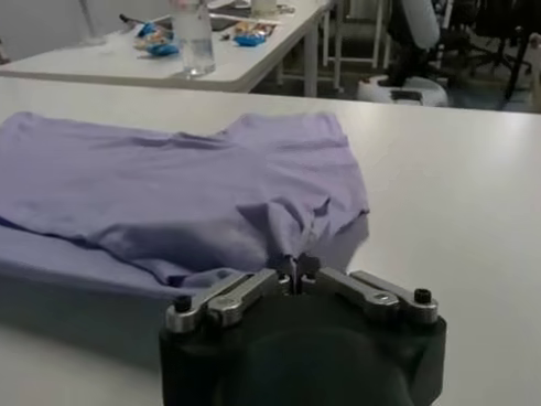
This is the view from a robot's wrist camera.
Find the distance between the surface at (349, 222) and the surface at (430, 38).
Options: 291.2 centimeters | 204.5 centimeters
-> 204.5 centimeters
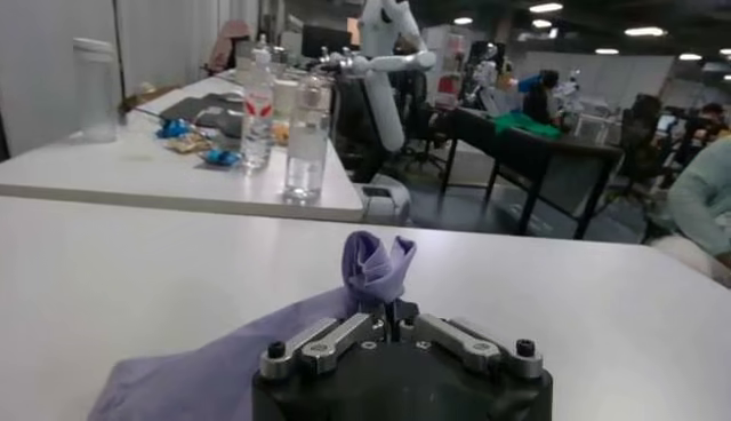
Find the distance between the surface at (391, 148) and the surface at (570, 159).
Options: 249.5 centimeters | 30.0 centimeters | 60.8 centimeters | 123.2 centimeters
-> 123.2 centimeters
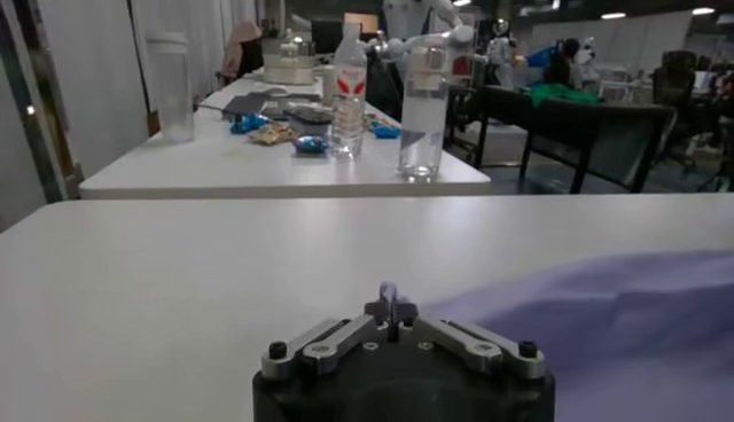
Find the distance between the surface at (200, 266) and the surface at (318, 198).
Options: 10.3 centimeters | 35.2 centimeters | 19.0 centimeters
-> 19.0 centimeters
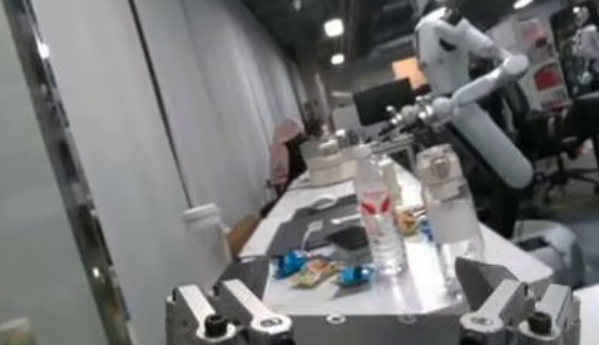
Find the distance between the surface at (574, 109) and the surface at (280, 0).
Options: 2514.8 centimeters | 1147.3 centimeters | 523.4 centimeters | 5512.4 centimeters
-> 523.4 centimeters
